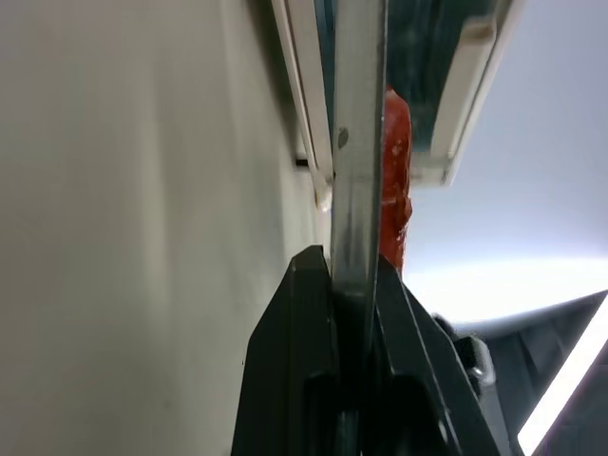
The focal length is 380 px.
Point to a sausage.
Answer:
[394, 186]

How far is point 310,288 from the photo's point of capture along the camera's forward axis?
69mm

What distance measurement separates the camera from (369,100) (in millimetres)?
61

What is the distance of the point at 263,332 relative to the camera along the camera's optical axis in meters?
0.064

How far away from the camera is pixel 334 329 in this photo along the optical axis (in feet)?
0.200

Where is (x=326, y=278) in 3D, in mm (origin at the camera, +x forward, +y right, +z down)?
(71, 4, 9)

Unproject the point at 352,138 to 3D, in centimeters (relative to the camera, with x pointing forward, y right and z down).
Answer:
(6.2, 0.8, -1.5)

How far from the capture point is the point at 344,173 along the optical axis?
0.204 feet

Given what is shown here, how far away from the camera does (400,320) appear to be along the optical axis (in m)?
0.063

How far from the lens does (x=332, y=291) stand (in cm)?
6.6

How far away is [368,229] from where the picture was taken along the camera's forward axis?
0.205ft
